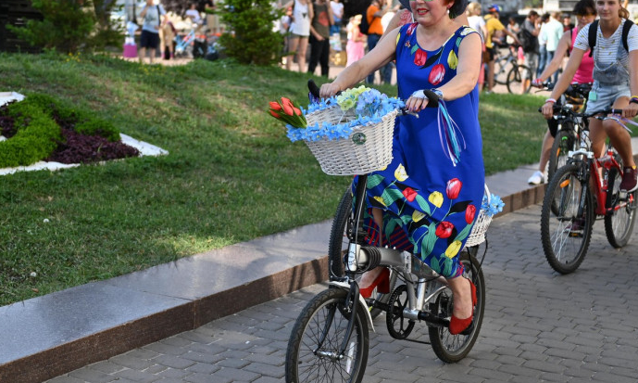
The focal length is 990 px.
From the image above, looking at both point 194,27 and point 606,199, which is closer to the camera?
point 606,199

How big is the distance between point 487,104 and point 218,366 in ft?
44.2

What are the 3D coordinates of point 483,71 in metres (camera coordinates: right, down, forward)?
(3.71, -2.69, 22.18)

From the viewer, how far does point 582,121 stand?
27.3 ft

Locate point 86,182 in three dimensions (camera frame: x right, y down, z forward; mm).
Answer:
(-1980, -79, 8475)

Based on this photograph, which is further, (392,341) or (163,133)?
(163,133)

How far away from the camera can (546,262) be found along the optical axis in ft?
26.2

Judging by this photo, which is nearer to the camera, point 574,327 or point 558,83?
point 574,327

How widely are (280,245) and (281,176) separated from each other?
2605mm

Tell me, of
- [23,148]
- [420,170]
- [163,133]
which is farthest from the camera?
[163,133]

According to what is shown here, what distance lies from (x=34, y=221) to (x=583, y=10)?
231 inches

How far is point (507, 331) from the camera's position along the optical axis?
606 centimetres

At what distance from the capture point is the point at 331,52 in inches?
1440

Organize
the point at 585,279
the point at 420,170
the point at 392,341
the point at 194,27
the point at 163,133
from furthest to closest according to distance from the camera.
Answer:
the point at 194,27
the point at 163,133
the point at 585,279
the point at 392,341
the point at 420,170

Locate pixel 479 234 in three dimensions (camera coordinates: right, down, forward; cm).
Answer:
(82, 22, 503)

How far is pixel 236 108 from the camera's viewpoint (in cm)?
1271

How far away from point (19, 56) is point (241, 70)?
3.73m

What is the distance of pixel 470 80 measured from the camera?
4542mm

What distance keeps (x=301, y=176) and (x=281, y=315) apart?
3.83 meters

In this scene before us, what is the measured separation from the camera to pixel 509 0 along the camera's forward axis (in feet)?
216

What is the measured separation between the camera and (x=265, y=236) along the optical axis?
292 inches

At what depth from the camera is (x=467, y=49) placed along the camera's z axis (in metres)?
4.60

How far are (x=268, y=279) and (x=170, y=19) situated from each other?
28.2m
